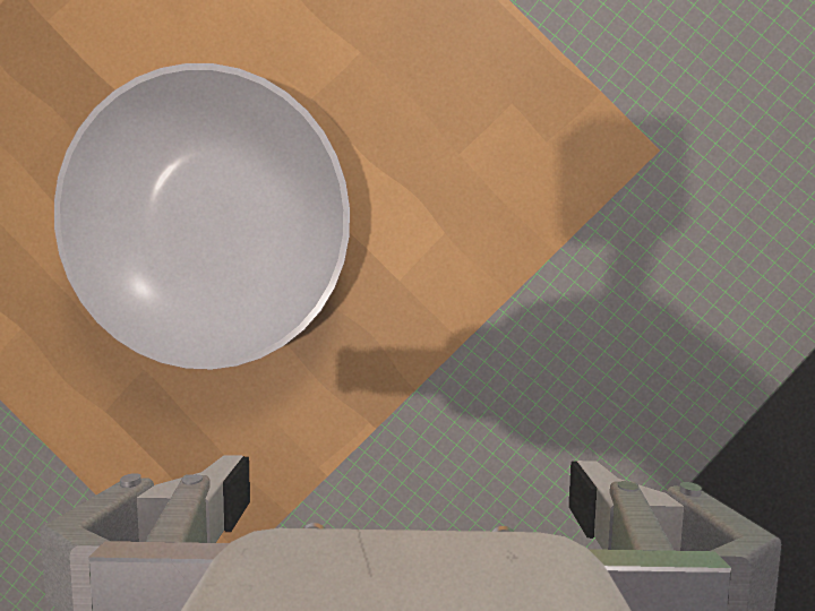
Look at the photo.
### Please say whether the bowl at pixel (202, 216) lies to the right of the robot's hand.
Nope

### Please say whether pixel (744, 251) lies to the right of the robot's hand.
Yep

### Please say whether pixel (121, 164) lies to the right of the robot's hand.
Nope

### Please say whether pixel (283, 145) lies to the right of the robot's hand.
Nope

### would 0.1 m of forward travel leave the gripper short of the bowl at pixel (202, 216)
Yep

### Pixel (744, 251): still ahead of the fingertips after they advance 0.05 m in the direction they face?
Yep

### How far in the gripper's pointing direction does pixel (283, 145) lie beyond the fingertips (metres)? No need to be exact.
Approx. 0.12 m

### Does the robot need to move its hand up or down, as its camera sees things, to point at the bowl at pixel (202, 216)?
Up

